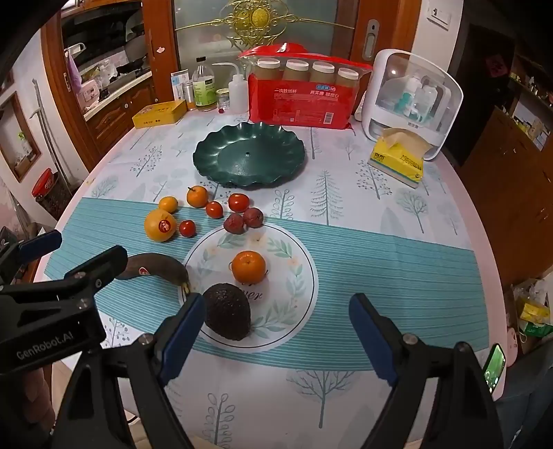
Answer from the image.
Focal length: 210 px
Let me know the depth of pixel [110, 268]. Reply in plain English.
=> Roughly 94 mm from the viewpoint.
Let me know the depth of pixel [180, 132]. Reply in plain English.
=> Roughly 506 mm from the viewpoint.
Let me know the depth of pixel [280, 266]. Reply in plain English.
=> Roughly 305 mm from the viewpoint.
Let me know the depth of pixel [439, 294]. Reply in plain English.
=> Roughly 282 mm from the viewpoint.
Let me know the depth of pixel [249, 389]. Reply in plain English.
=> Roughly 211 mm from the viewpoint.
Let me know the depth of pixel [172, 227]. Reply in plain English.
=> Roughly 301 mm from the viewpoint.
